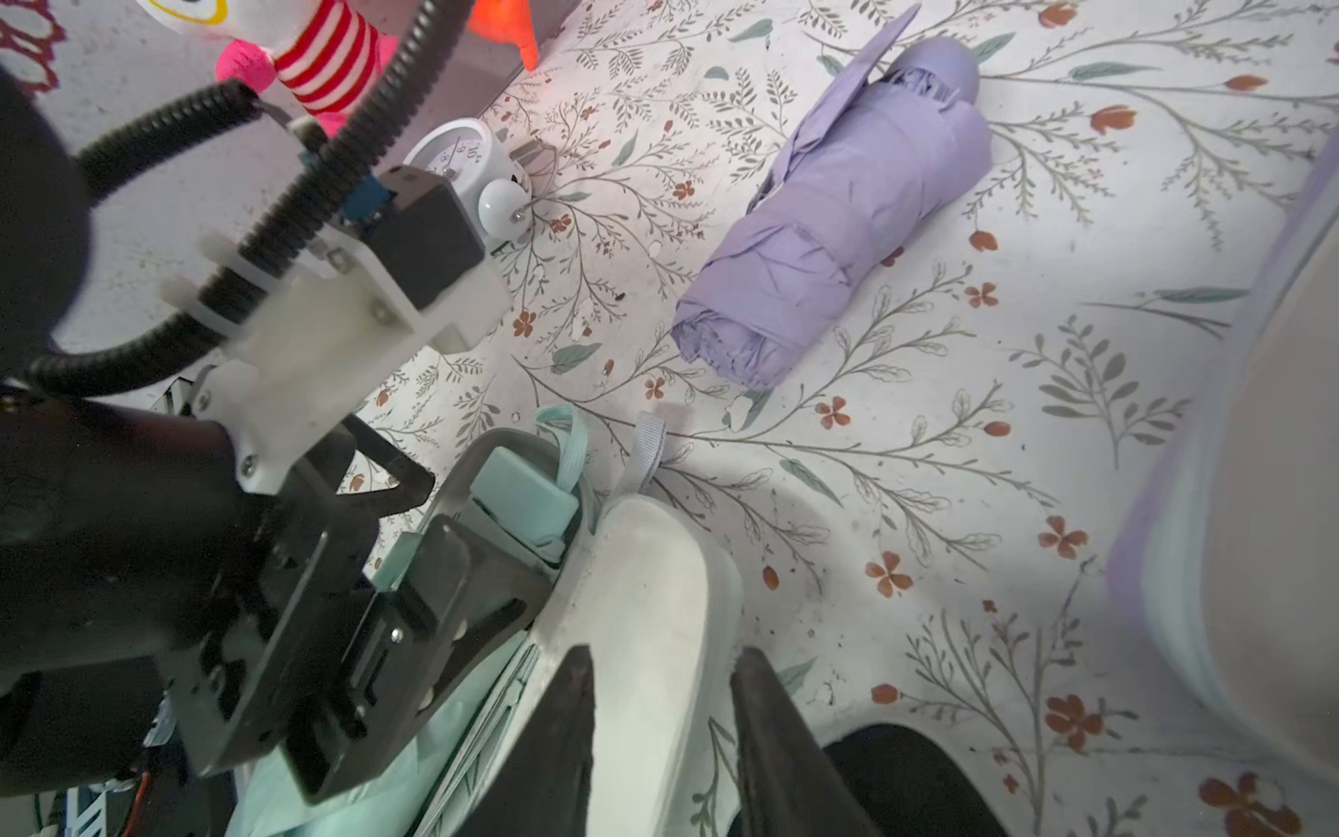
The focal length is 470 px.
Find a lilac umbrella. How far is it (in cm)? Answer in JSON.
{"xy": [886, 152], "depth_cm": 18.9}
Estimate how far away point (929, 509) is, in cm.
17.3
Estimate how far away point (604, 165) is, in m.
0.334
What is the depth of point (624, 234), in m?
0.296
